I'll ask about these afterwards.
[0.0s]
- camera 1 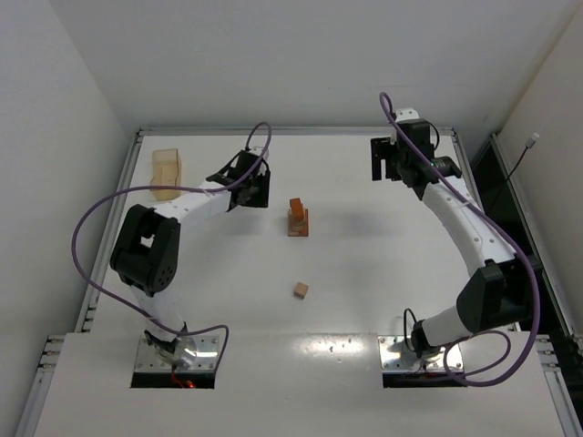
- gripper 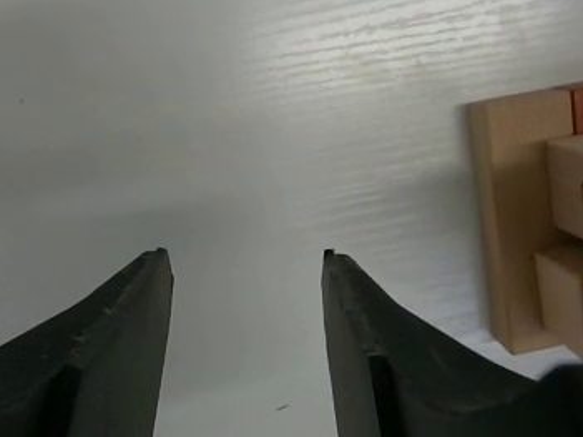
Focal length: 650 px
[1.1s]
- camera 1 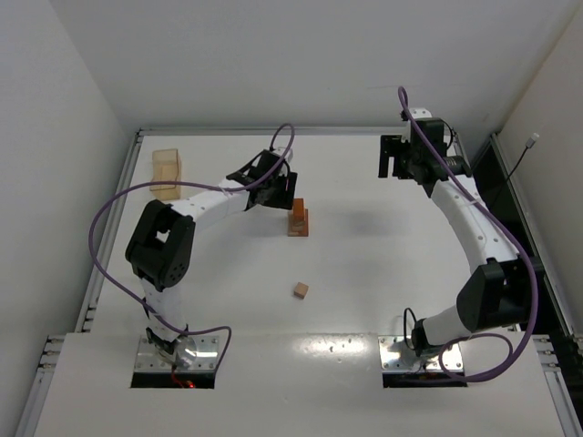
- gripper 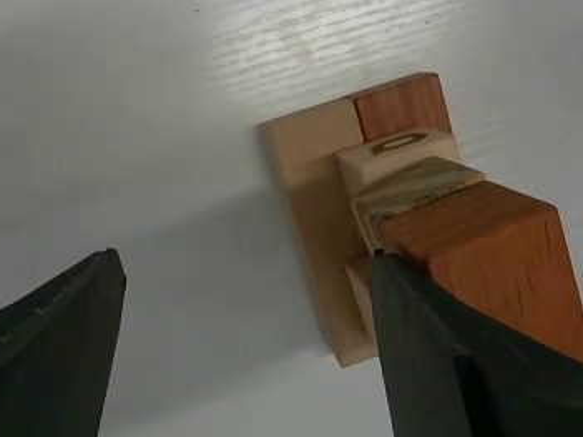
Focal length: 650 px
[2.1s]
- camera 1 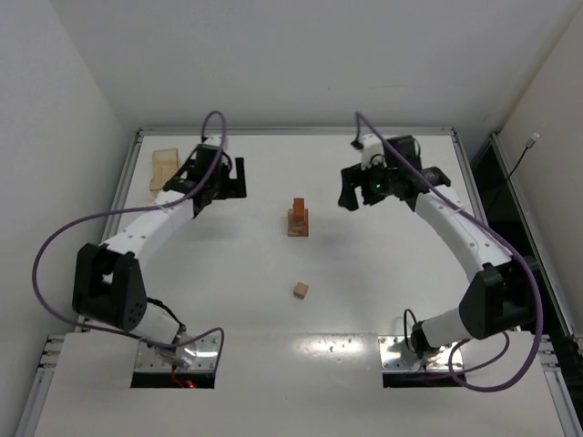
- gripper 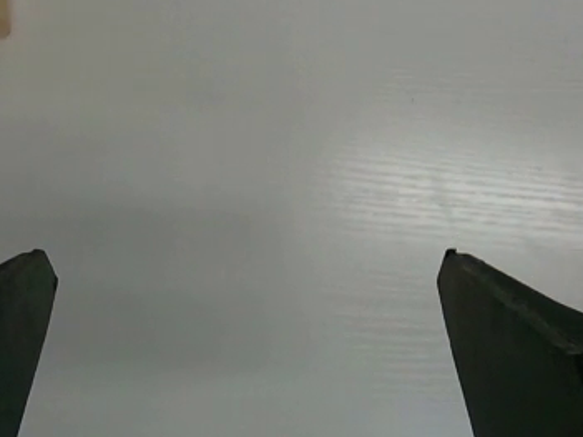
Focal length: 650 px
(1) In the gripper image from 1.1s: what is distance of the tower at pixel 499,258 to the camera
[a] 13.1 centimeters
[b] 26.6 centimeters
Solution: a
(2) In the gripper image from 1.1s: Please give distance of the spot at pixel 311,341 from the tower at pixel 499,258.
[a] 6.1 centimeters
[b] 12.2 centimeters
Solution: b
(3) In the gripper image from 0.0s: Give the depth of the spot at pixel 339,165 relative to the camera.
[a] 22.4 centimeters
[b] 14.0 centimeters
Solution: a
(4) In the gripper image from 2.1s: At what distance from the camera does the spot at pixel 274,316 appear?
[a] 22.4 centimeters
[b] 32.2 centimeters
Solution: b
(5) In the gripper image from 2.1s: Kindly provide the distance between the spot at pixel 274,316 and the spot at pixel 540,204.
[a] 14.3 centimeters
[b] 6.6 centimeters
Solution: a
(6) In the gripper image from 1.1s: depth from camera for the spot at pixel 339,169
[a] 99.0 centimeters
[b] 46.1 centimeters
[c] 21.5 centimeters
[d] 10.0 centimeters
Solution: c
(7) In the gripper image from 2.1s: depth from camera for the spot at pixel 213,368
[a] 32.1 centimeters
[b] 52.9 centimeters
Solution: a
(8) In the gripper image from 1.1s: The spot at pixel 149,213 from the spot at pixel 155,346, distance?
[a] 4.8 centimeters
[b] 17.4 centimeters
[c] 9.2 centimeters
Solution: a
